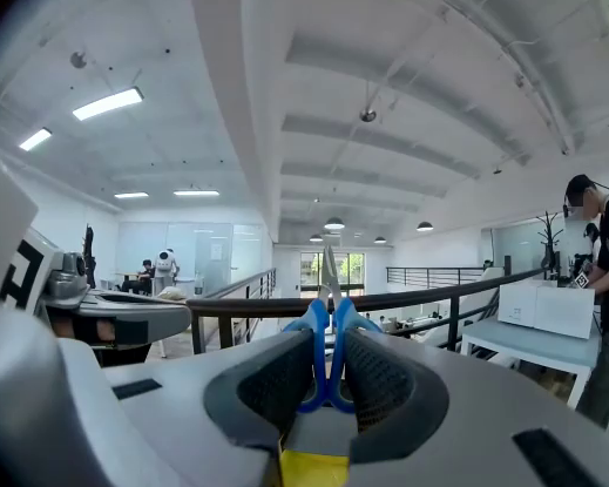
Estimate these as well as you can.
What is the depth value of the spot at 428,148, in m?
Approx. 2.923 metres

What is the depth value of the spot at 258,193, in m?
Approx. 2.328 metres

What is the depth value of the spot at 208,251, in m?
Approx. 5.002 metres

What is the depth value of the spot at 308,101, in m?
Approx. 2.340 metres

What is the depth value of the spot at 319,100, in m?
Approx. 2.294 metres

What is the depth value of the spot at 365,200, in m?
Approx. 5.527 metres

